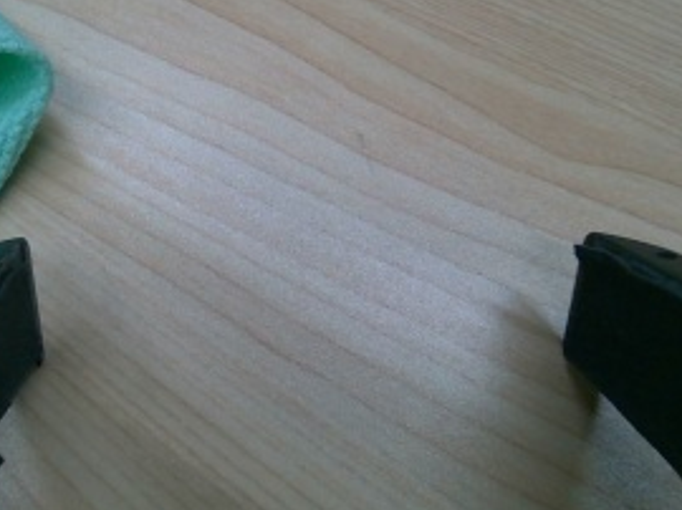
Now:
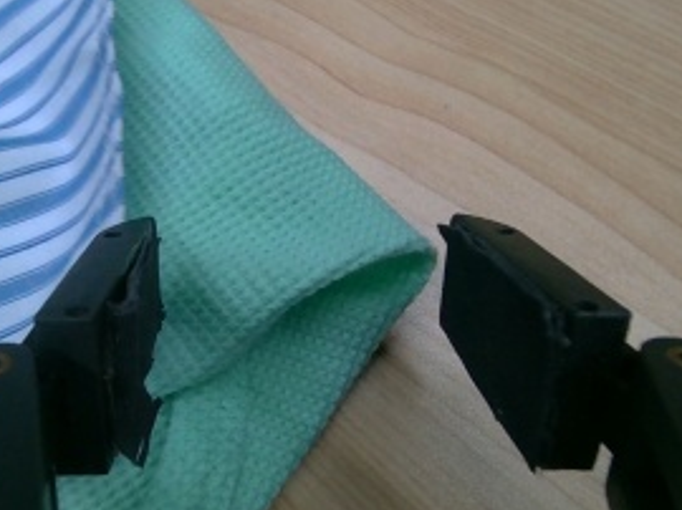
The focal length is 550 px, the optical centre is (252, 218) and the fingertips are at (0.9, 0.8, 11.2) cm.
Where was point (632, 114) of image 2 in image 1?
out of view
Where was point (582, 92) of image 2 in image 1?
out of view
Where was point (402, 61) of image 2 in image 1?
out of view
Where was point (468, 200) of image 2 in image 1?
[148, 42]
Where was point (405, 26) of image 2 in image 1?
out of view
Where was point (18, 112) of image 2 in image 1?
out of view
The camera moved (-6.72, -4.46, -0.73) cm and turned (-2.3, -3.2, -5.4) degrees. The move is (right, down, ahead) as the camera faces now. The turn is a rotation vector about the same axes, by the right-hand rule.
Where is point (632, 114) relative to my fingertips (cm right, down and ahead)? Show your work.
In image 1: out of view, so can't triangulate
Depth by eye: about 14.7 cm
Right of the camera = (x - centre x) * depth / focal length = (632 - 252) * 14.7 / 550 = 10.2 cm
Down from the camera = (y - centre y) * depth / focal length = (114 - 218) * 14.7 / 550 = -2.8 cm
Offset = (right, down, depth) - fingertips = (10.2, -2.8, 14.7) - (0.9, 0.8, 11.2) = (9.3, -3.6, 3.5) cm
Between the fingers? no
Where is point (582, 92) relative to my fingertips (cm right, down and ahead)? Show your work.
In image 1: out of view, so can't triangulate
Depth by eye: about 15.0 cm
Right of the camera = (x - centre x) * depth / focal length = (582 - 252) * 15.0 / 550 = 9.0 cm
Down from the camera = (y - centre y) * depth / focal length = (92 - 218) * 15.0 / 550 = -3.4 cm
Offset = (right, down, depth) - fingertips = (9.0, -3.4, 15.0) - (0.9, 0.8, 11.2) = (8.1, -4.2, 3.8) cm
Between the fingers? no
